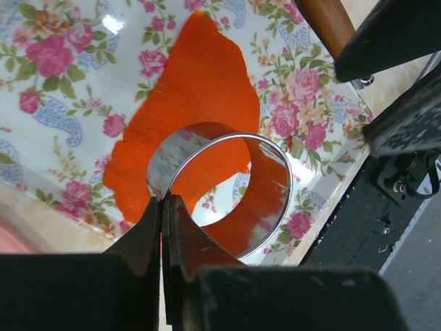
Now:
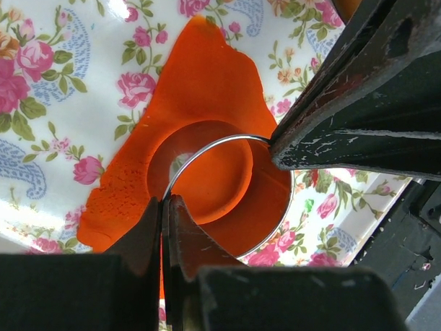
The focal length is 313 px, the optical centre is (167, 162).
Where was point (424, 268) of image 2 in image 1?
[384, 232]
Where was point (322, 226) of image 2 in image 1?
[298, 189]
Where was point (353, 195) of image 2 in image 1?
[322, 163]
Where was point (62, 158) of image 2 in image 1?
[95, 114]
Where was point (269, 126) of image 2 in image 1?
[253, 100]
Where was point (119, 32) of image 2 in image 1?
[141, 20]
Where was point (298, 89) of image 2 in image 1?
[274, 71]
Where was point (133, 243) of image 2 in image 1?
on the gripper
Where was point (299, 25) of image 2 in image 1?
[272, 21]
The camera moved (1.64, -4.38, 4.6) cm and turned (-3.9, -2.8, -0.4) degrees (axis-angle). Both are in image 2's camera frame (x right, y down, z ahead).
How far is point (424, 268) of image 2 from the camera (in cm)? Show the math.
Match in image 1: (384, 232)
Lens distortion: small
Without the rotation = (384, 232) rotated by (3.9, 2.8, 0.4) degrees = (404, 214)
Parallax in y = 214 - 268 = -54 px
Pixels from centre = 214 - 162 = 52 px
Depth = (focal length · move down - pixels from centre · move ahead) / parallax = (313 · (-4.38) - 52 · 4.6) / (-54) = (-1370.94 - 239.2) / (-54) = -1610.14 / (-54) = 29.8 cm
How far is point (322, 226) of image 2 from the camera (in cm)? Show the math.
Match in image 1: (298, 189)
Lens distortion: small
Without the rotation = (298, 189) rotated by (3.9, 2.8, 0.4) degrees = (316, 169)
Parallax in y = 169 - 226 = -57 px
Pixels from centre = 169 - 162 = 7 px
Depth = (focal length · move down - pixels from centre · move ahead) / parallax = (313 · (-4.38) - 7 · 4.6) / (-57) = (-1370.94 - 32.2) / (-57) = -1403.14 / (-57) = 24.6 cm
